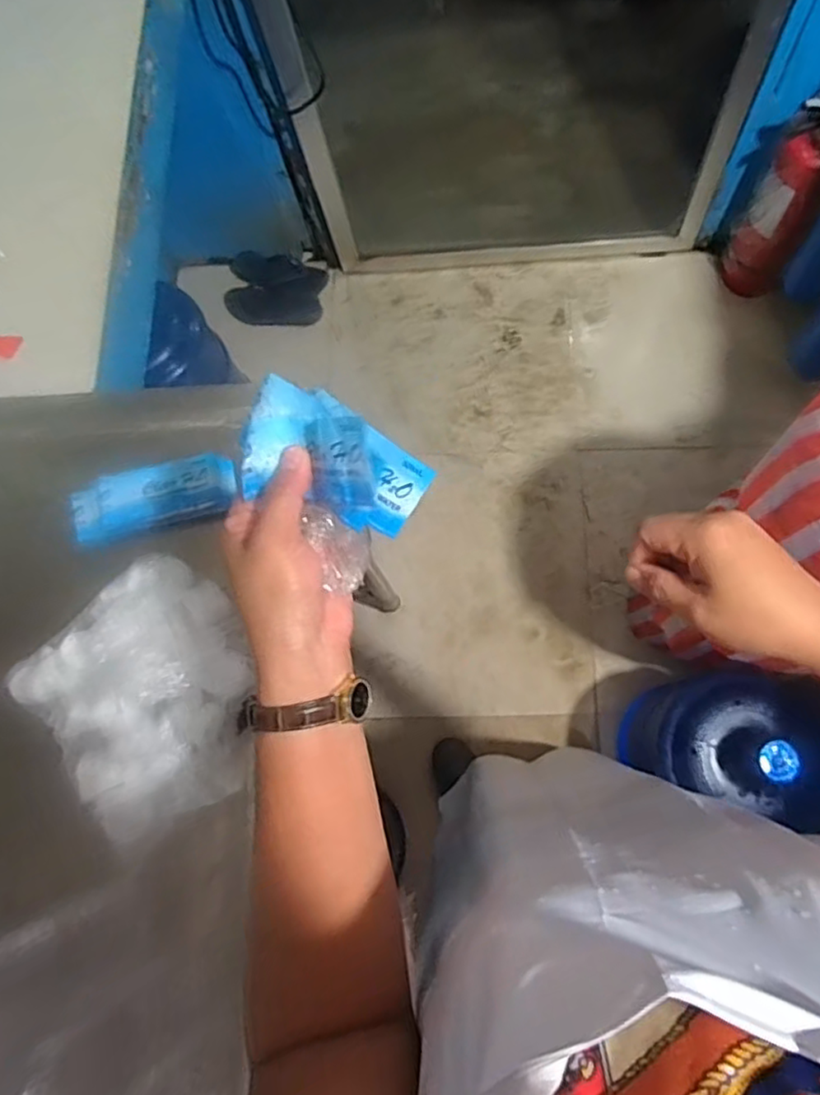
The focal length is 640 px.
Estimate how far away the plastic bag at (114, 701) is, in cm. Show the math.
Edge pixels: (101, 589), (237, 792)
Real span: about 18.3 cm
Span in pixels = sqrt((237 - 101)^2 + (792 - 589)^2) = 244 px
Depth = focal length * real span / span in pixels = 640 * 18.3 / 244 = 48.0 cm
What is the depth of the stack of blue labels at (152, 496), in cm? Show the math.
Edge pixels: (69, 520), (236, 477)
Real span: about 14.7 cm
Span in pixels = sqrt((236 - 69)^2 + (520 - 477)^2) = 172 px
Depth = focal length * real span / span in pixels = 640 * 14.7 / 172 = 54.7 cm
